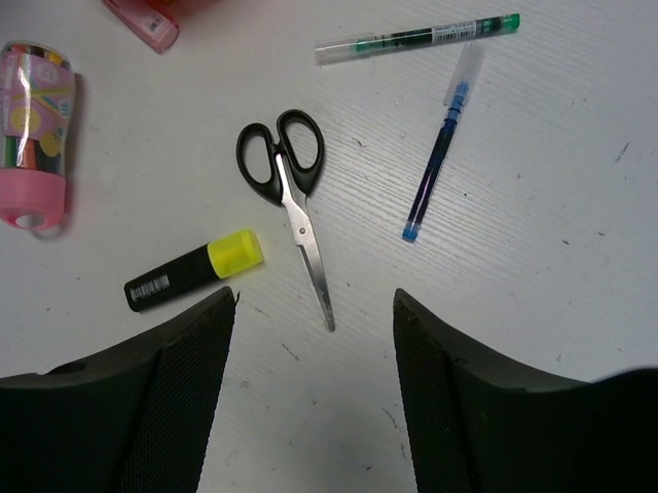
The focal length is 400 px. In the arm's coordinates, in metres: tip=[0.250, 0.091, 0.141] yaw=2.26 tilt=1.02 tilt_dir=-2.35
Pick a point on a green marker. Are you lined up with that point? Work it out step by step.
Green marker: pixel (357, 46)
Spot straight below the gripper: (350, 299)
Offset right in the image ~ 0.005 m
Offset up in the image ~ 0.180 m
Image right, in the arm's axes = (cos(yaw), sin(yaw)) = (cos(2.26), sin(2.26)) = (-0.636, 0.772)
Image up, in the arm's axes = (-sin(yaw), cos(yaw)) = (-0.772, -0.636)
Move = offset right * image right + offset up * image up = 0.005 * (-0.636, 0.772) + 0.180 * (-0.772, -0.636) = (-0.142, -0.111) m
Goal = tip + move = (0.250, 0.091) + (-0.142, -0.111) = (0.108, -0.020) m
Distance to move = sqrt((-0.142)**2 + (-0.111)**2) = 0.180 m
Lined up (within 0.02 m)? 0.180 >= 0.02, so no
